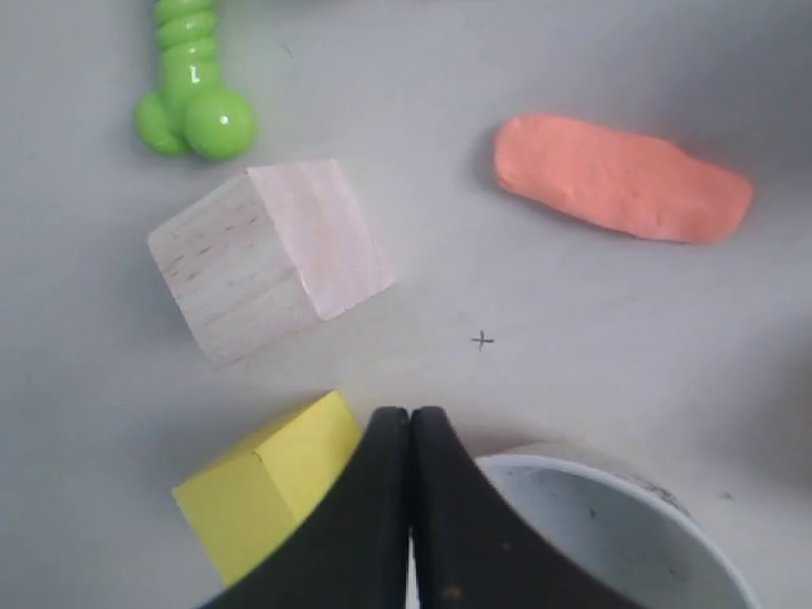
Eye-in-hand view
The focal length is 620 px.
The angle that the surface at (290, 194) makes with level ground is 89 degrees.
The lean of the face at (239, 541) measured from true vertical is 89 degrees.
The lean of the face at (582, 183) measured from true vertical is 84 degrees.
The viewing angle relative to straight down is 31 degrees.
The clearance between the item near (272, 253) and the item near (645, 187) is 6.1 centimetres.
